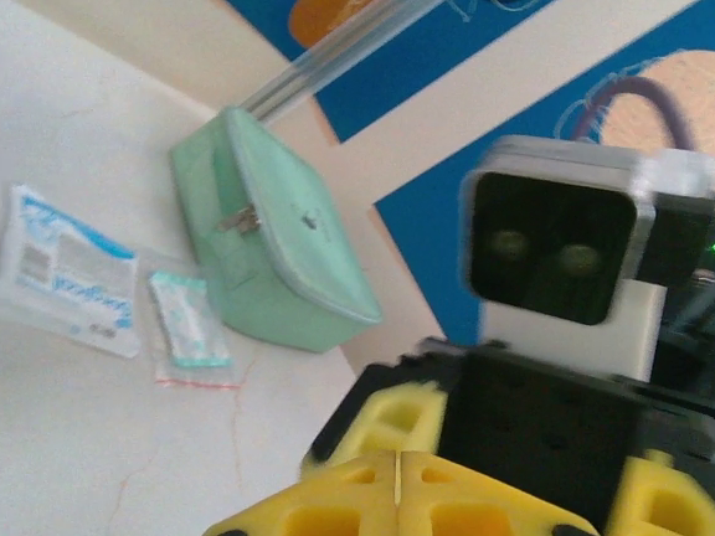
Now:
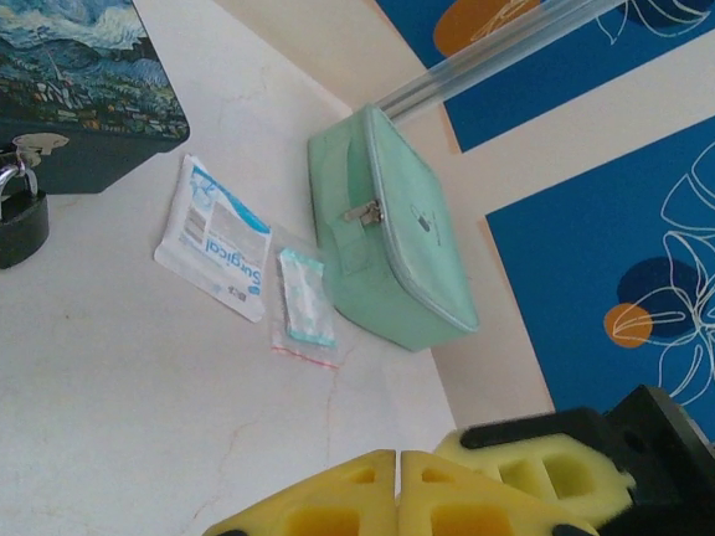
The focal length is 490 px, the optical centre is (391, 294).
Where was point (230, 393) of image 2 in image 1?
[110, 443]
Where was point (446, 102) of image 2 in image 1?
[316, 94]
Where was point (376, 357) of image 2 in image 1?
[281, 367]
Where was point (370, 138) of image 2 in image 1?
[235, 141]
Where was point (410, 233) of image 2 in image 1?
[294, 235]
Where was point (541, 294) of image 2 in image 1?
[440, 274]
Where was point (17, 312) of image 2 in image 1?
out of view
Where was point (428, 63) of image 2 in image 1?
[291, 56]
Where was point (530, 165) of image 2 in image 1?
[409, 148]
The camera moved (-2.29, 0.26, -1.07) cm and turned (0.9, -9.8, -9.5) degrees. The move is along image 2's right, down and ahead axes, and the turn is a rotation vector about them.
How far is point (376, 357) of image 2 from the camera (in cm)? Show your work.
In image 1: (281, 367)
Lens distortion: small
Without the rotation = (281, 367) rotated by (-0.9, 9.8, 9.5) degrees = (355, 361)
Disparity in x = 355 - 376 = -21 px
Pixels from centre = 355 - 391 = -36 px
Depth = (focal length * move right - pixels from centre * move ahead) / disparity = (490 * (-2.29) - (-36) * (-1.07)) / (-21) = (-1122.1 - 38.52) / (-21) = -1160.62 / (-21) = 55.3 cm
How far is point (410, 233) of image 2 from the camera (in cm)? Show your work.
In image 1: (294, 235)
Lens distortion: small
Without the rotation = (294, 235) rotated by (-0.9, 9.8, 9.5) degrees = (389, 236)
Disparity in x = 389 - 410 = -21 px
Pixels from centre = 389 - 391 = -2 px
Depth = (focal length * move right - pixels from centre * move ahead) / disparity = (490 * (-2.29) - (-2) * (-1.07)) / (-21) = (-1122.1 - 2.14) / (-21) = -1124.24 / (-21) = 53.5 cm
